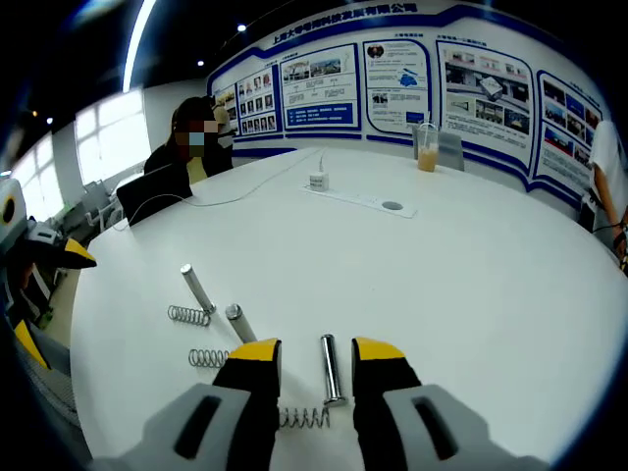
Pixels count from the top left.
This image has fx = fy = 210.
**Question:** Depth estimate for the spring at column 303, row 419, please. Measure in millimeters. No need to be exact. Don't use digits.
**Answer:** one hundred two millimetres

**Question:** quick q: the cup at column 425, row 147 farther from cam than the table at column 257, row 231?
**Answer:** yes

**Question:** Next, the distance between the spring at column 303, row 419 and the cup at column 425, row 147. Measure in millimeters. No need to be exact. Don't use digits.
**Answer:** seven hundred fifty-seven millimetres

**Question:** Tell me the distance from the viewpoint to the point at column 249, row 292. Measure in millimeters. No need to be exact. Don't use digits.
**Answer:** two hundred nine millimetres

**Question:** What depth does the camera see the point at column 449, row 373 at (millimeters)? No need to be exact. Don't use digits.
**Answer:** one hundred fifteen millimetres

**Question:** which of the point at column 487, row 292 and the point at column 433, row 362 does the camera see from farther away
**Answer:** the point at column 487, row 292

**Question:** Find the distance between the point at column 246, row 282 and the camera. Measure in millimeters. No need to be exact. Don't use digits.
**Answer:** two hundred twenty-three millimetres

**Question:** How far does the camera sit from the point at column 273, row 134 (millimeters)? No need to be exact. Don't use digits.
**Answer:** two thousand eight hundred two millimetres

